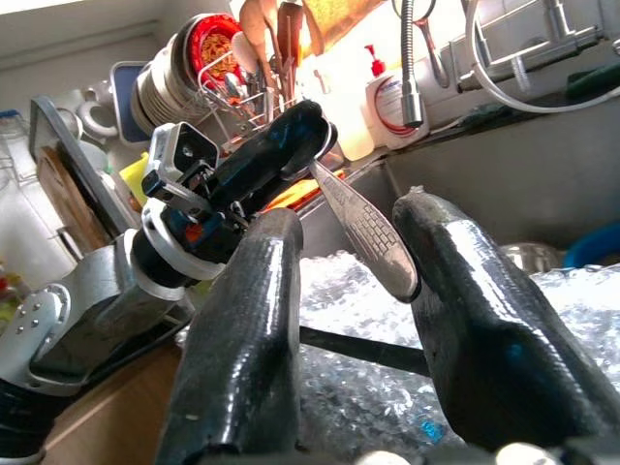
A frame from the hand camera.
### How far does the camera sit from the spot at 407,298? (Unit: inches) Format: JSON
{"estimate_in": 3.2}

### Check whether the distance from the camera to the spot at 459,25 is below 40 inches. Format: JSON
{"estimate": true}

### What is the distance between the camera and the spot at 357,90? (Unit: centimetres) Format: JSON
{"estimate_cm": 77.2}

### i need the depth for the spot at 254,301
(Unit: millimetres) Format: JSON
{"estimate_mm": 61}

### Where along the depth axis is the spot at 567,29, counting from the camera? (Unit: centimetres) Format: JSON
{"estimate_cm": 45.5}

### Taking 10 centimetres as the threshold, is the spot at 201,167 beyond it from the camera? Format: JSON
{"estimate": true}

